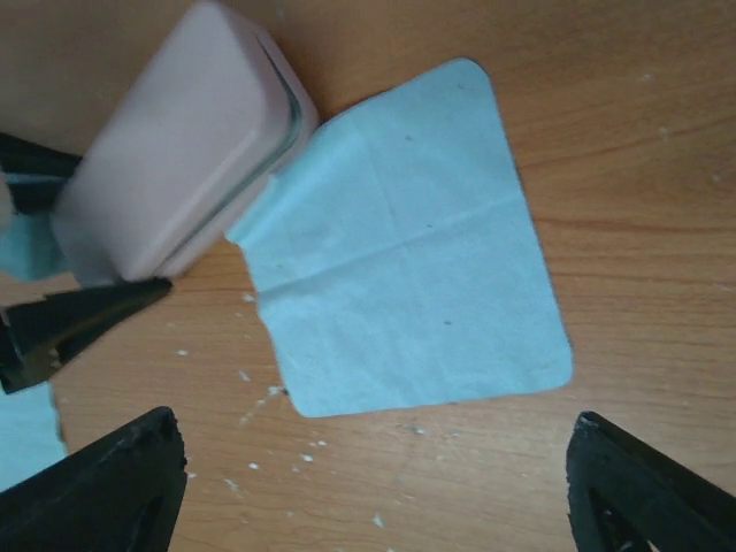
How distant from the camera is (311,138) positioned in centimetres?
20.5

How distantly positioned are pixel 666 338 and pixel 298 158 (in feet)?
0.544

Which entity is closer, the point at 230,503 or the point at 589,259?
the point at 589,259

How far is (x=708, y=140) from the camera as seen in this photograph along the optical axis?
0.468 ft

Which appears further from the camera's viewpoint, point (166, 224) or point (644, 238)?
point (166, 224)

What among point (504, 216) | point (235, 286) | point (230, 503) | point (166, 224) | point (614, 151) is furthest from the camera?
point (230, 503)

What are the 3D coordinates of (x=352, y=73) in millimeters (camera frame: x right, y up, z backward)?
(-7, 86, -193)

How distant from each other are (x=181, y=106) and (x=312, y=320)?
113mm

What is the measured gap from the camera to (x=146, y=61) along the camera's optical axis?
0.246 meters

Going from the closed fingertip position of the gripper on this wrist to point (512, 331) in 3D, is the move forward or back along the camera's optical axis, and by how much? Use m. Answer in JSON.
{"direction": "forward", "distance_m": 0.086}

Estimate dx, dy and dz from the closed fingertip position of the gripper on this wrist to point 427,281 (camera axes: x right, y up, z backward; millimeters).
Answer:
(24, 29, -98)

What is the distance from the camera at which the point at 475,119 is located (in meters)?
0.173

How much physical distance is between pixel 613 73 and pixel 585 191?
40 mm

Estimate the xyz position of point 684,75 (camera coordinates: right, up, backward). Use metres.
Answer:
(0.102, 0.064, -0.142)

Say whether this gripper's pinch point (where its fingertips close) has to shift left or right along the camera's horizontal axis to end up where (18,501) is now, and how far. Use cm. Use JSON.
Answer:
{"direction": "left", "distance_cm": 4.6}

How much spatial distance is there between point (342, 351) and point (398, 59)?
0.437 ft

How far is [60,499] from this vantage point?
60 millimetres

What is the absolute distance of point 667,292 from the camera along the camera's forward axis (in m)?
0.155

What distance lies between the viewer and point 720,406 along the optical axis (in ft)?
0.503

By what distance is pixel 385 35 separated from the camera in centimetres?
18.4

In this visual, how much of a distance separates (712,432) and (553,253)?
0.270 ft

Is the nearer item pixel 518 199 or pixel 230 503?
pixel 518 199

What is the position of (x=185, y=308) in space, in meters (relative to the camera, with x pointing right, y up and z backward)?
(-0.107, -0.021, -0.265)

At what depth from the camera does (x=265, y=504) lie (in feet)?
0.863

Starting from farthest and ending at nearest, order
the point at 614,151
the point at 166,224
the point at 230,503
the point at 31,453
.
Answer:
the point at 31,453 → the point at 230,503 → the point at 166,224 → the point at 614,151

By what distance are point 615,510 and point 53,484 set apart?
3.54 inches

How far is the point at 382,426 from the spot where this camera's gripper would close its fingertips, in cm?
12.8
